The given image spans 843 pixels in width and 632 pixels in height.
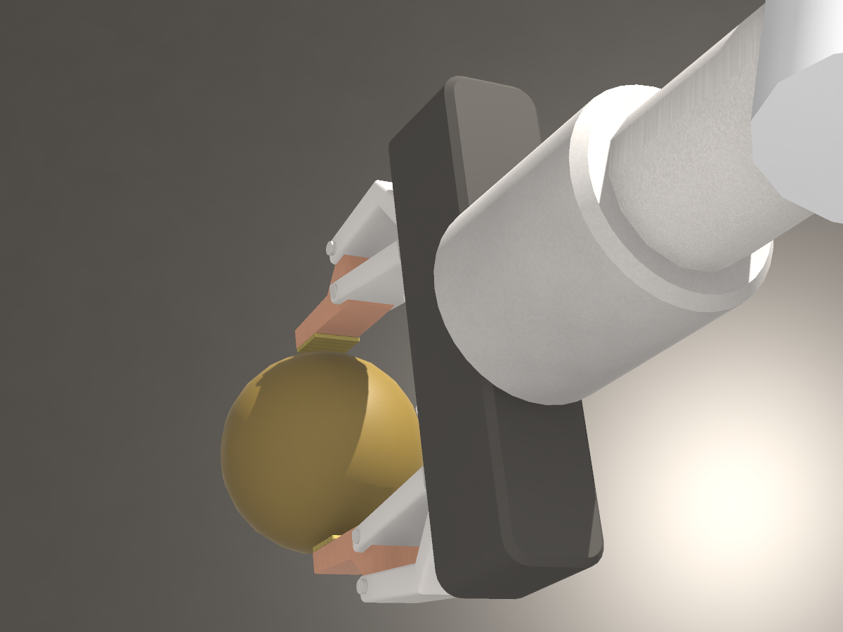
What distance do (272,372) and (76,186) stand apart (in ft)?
4.73

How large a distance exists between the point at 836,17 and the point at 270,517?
0.27m

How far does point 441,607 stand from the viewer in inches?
62.33

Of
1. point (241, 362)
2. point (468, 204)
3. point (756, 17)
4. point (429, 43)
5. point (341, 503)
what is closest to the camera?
point (756, 17)

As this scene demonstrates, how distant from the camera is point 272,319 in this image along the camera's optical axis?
176.6 centimetres

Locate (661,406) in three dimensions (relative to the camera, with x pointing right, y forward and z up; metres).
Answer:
(0.270, 1.703, -0.101)

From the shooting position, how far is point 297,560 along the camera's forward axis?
1612mm

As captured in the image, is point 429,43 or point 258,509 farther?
point 429,43

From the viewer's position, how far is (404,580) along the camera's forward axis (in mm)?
422

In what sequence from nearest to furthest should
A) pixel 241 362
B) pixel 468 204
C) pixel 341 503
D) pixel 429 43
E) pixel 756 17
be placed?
1. pixel 756 17
2. pixel 468 204
3. pixel 341 503
4. pixel 241 362
5. pixel 429 43

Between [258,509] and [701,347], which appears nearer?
[258,509]

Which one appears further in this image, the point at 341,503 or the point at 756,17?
the point at 341,503

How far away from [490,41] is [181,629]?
0.87 metres

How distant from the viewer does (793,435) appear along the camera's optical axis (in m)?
1.68

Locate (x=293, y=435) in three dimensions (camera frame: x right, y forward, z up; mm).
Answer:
(-39, 467, -37)

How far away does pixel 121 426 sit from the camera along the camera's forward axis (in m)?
1.70

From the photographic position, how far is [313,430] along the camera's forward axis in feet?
1.53

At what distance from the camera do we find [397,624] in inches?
61.98

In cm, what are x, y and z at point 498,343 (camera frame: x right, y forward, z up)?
(1.9, 37.0, -0.7)

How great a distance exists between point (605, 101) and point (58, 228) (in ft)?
5.13

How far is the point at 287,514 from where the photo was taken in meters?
0.47

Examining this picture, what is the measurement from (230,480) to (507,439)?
133 millimetres
